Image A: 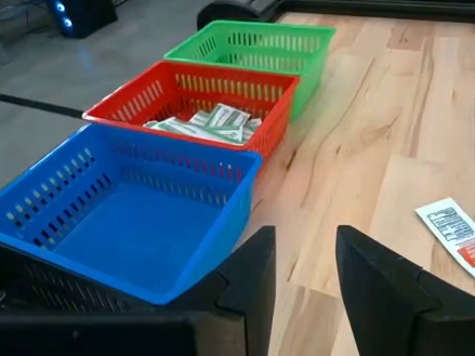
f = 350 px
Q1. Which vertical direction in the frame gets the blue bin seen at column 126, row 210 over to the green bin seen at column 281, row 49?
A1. up

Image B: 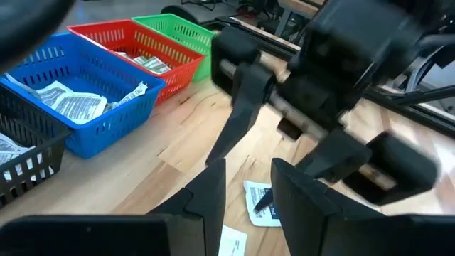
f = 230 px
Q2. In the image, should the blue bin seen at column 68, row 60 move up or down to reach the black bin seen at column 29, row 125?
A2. down

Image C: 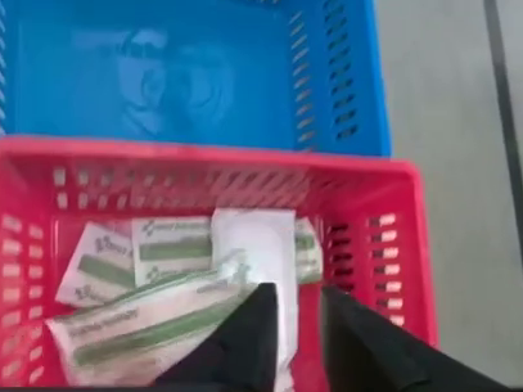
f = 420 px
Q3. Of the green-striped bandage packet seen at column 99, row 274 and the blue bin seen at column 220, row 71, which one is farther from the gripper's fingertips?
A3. the blue bin

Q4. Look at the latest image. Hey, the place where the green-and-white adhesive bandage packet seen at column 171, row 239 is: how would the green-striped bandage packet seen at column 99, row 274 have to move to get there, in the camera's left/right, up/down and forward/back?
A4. 2.6 centimetres to the right, 1.3 centimetres up, 1.2 centimetres forward

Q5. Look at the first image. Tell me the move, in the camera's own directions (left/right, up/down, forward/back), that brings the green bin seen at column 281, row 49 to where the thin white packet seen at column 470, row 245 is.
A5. 12.3 centimetres to the right, 19.7 centimetres down, 17.5 centimetres back

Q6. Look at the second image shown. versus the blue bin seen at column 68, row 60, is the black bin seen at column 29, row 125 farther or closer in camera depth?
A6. closer

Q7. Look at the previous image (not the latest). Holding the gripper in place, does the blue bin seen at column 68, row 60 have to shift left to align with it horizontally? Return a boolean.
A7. false

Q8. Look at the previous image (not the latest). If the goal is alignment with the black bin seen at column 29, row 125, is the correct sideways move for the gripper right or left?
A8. left

